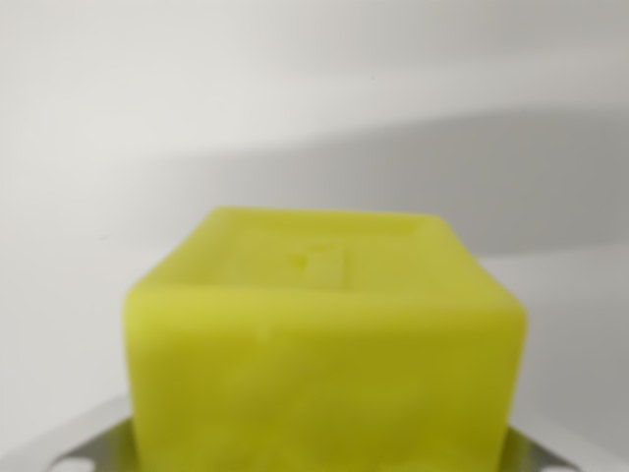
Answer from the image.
Question: Which lies at the greater depth: pixel column 398, row 110 or pixel column 113, row 339?
Answer: pixel column 113, row 339

Question: Can you estimate how far pixel column 309, row 134 is from pixel column 398, row 110? (in centimetres)
Answer: 3.9 centimetres

Question: the depth at pixel column 303, row 172? (in centimetres)
Answer: 21.6 centimetres

Question: Order pixel column 114, row 377 and pixel column 34, row 39 by distance to the camera: which is closest?
Answer: pixel column 34, row 39

Question: I want to know how far pixel column 309, row 134 is from the camera. (in centimetres)
Answer: 21.1 centimetres

Question: So how far away from us is pixel column 118, row 182 in this picture? (in centimetres)
Answer: 21.8 centimetres

Question: what is distance between pixel column 113, row 339 and pixel column 303, row 172
(in centimetres)
Answer: 12.2 centimetres

Question: How far apart are pixel column 118, row 182 and pixel column 114, row 377 in real space, point to point? (in centimetres)
Answer: 9.7 centimetres

